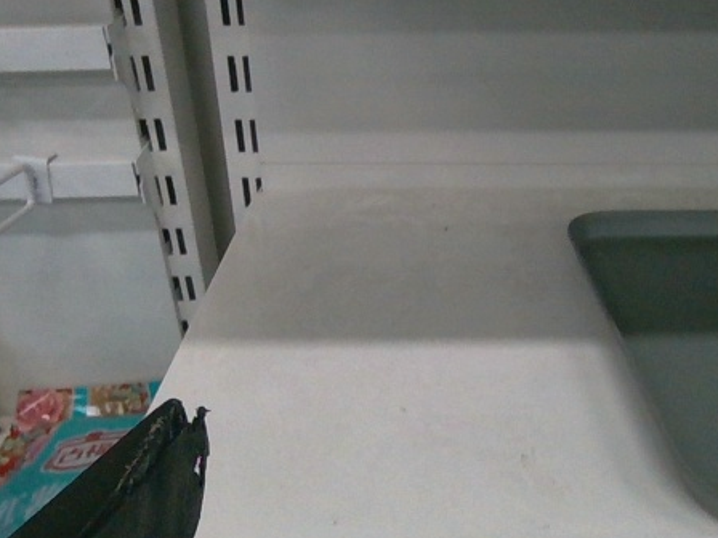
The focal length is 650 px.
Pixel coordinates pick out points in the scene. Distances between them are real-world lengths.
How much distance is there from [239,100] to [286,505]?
337 millimetres

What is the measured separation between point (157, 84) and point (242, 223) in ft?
0.429

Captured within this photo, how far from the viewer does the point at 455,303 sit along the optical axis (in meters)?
0.380

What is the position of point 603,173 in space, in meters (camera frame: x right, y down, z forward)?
(0.197, -0.078, 0.514)

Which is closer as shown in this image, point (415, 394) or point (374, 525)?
point (374, 525)

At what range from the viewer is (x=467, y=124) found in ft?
1.647

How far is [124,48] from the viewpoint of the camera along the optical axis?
489 mm

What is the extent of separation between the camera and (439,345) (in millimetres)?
346

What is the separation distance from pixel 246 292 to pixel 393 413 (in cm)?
14.2

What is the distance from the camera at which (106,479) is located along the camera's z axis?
79 mm

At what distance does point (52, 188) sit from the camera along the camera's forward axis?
1.716 ft

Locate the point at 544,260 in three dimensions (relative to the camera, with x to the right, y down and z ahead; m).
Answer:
(0.121, -0.006, 0.419)

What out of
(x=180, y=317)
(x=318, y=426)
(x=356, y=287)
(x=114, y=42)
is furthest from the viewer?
(x=180, y=317)

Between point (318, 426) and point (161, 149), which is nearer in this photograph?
point (318, 426)

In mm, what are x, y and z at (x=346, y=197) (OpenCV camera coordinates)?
(-10, -58, 518)

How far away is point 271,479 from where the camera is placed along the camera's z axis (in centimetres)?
27.2

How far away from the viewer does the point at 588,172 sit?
514mm

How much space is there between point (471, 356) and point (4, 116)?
0.405m

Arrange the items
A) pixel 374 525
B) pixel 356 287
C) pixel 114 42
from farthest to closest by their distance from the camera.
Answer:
pixel 114 42, pixel 356 287, pixel 374 525

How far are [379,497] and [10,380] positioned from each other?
0.512 m

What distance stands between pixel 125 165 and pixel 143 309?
149 mm

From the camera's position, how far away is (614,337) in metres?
0.343

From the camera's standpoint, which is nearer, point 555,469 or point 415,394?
point 555,469
